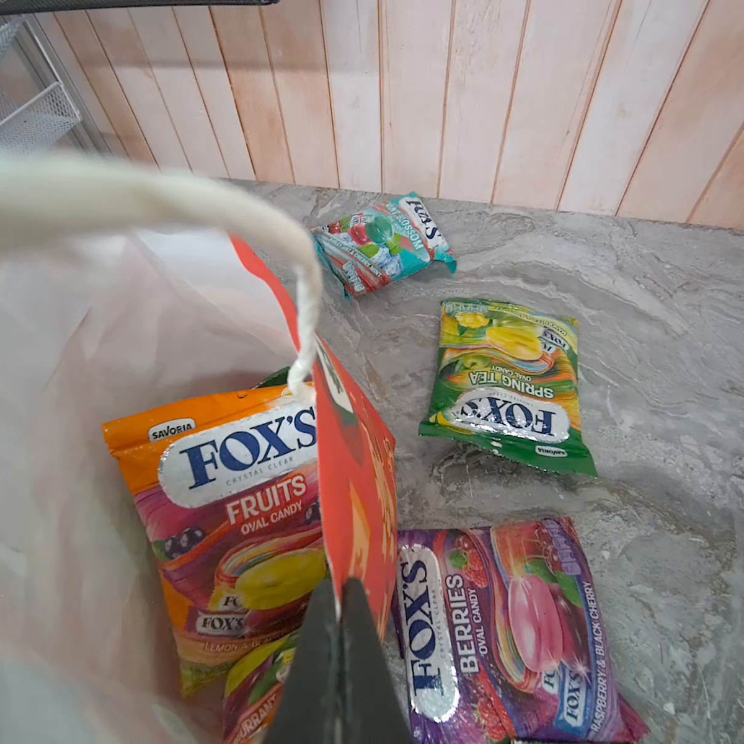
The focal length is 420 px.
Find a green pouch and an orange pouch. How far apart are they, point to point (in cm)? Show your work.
Green pouch: pixel (508, 389), depth: about 35.9 cm
Orange pouch: pixel (214, 456), depth: about 21.9 cm
Difference across the image: about 21.4 cm
Depth difference = 35.9 - 21.9 = 14.0 cm
Distance = sqrt(difference across the image^2 + depth difference^2) = sqrt(21.4^2 + 14.0^2) = 25.6 cm
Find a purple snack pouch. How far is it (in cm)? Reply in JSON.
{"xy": [499, 624], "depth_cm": 27.3}
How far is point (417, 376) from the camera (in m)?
0.421
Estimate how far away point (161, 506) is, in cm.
21.2
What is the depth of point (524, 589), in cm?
28.2
